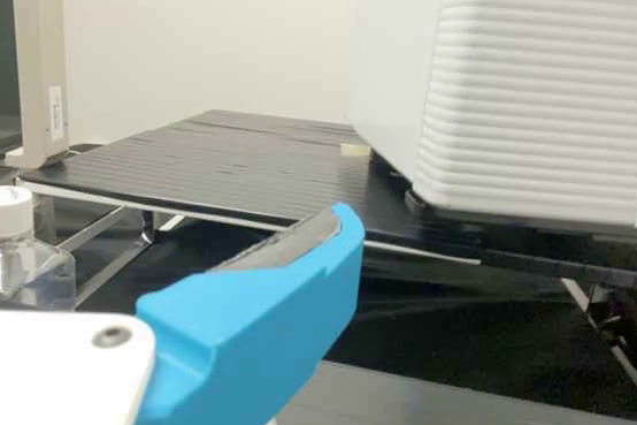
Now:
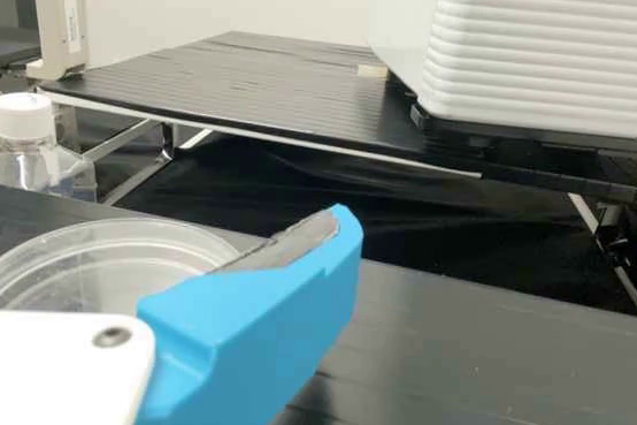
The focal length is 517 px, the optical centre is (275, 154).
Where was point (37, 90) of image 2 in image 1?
[16, 181]
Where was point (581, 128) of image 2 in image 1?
[579, 216]
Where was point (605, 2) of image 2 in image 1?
[593, 94]
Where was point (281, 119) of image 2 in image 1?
[271, 205]
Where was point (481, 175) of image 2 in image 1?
[477, 262]
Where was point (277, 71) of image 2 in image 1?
[261, 153]
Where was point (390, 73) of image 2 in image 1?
[373, 152]
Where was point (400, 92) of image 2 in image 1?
[385, 172]
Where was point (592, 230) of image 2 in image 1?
[583, 308]
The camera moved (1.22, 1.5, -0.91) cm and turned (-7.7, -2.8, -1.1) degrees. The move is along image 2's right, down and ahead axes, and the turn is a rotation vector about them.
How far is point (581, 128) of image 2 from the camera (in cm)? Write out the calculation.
Same point in image 1: (579, 216)
Lens distortion: small
Without the rotation = (579, 216) rotated by (7.7, 2.8, 1.1) degrees = (611, 153)
Parallax in x = 611 - 581 = 30 px
Pixels from centre = 611 - 275 = 336 px
Depth = (focal length * move right - pixels from centre * move ahead) / parallax = (517 * 1.22 - 336 * (-0.91)) / 30 = (630.74 - (-305.76)) / 30 = 936.5 / 30 = 31.2 cm
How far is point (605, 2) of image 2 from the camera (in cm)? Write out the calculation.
Same point in image 1: (593, 94)
Lens distortion: small
Without the rotation = (593, 94) rotated by (7.7, 2.8, 1.1) degrees = (639, 26)
Parallax in x = 639 - 605 = 34 px
Pixels from centre = 639 - 275 = 364 px
Depth = (focal length * move right - pixels from centre * move ahead) / parallax = (517 * 1.22 - 364 * (-0.91)) / 34 = (630.74 - (-331.24)) / 34 = 961.98 / 34 = 28.3 cm
